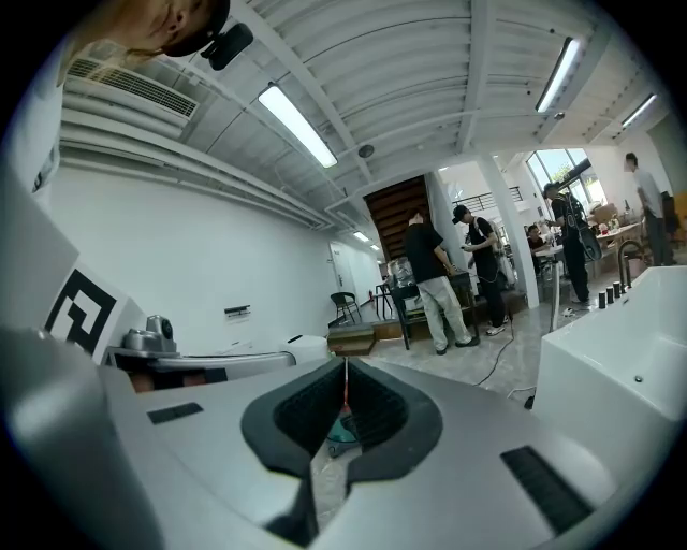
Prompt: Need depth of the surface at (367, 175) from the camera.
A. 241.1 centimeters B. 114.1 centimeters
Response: A. 241.1 centimeters

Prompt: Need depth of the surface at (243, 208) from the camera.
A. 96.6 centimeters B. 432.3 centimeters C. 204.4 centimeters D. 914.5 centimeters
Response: C. 204.4 centimeters

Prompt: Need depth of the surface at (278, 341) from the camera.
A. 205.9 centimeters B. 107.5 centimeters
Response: A. 205.9 centimeters

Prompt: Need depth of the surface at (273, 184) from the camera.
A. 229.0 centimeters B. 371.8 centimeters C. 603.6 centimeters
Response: A. 229.0 centimeters

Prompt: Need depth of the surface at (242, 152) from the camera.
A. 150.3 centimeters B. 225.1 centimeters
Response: A. 150.3 centimeters

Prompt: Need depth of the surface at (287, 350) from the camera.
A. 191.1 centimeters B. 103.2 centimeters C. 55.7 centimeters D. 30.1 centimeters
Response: A. 191.1 centimeters

